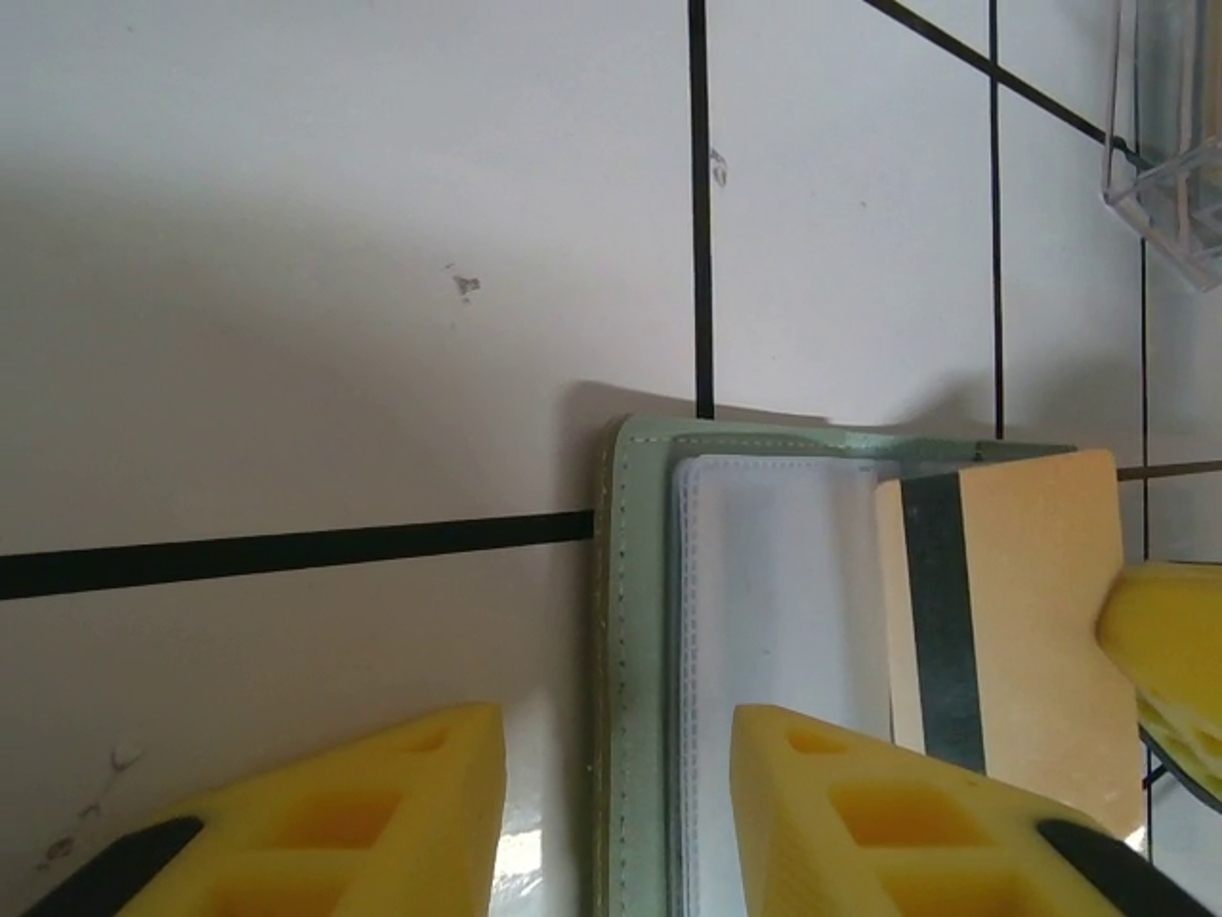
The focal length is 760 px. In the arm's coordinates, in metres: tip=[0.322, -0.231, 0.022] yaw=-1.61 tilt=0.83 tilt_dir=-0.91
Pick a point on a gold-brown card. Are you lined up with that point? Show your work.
Gold-brown card: pixel (1003, 612)
Spot straight below the gripper: (559, 714)
Error right in the image ≈ 0.091 m
Error up in the image ≈ 0.007 m
Image right, in the arm's axes = (cos(yaw), sin(yaw)) = (cos(-1.61), sin(-1.61)) = (-0.039, -0.999)
Image up, in the arm's axes = (-sin(yaw), cos(yaw)) = (0.999, -0.039)
Move = error right × image right + error up × image up = 0.091 × (-0.039, -0.999) + 0.007 × (0.999, -0.039) = (0.003, -0.091) m
Goal = tip + move = (0.322, -0.231) + (0.003, -0.091) = (0.325, -0.322) m
Length of the move = √(0.003² + (-0.091)²) = 0.091 m
Lined up (within 0.02 m)? 0.091 ≥ 0.02, so no
